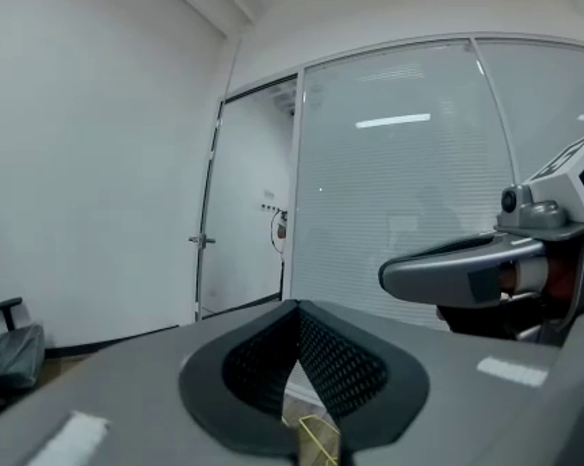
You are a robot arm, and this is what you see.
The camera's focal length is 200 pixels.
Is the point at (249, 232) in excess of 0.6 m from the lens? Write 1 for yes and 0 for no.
1
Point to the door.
(247, 209)
